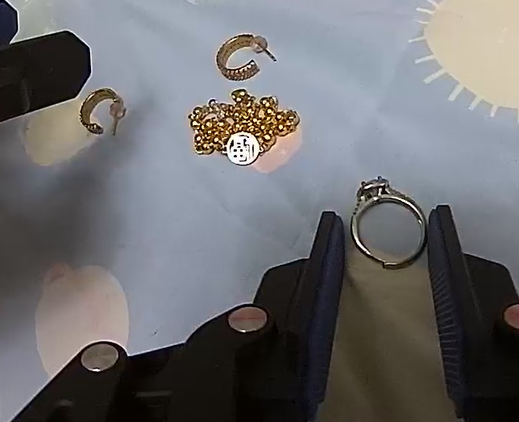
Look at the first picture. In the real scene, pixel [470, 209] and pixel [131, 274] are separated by 3.9 in, point to point.
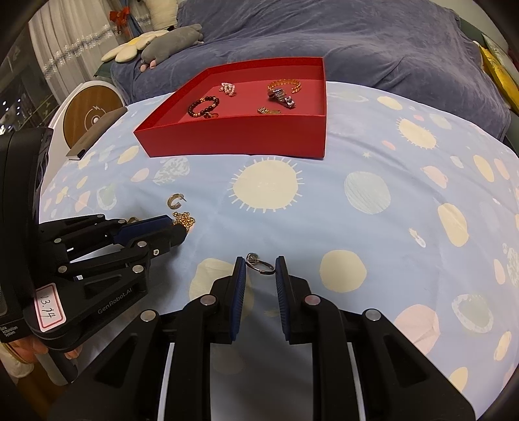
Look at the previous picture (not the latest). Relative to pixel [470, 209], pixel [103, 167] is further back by 1.8 in.
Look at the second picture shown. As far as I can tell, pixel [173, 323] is 2.6 in from the camera.
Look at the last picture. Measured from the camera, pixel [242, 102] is 11.6 in away.
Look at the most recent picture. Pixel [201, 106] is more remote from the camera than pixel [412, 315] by 8.7 in.
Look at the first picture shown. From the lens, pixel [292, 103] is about 6.0 in away.
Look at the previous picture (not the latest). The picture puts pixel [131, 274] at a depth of 5.9 in.
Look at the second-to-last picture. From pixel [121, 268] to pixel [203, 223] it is 1.2 in.
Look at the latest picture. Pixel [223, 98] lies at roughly 12.5 in from the camera.
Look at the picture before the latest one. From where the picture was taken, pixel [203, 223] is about 5.8 in away.
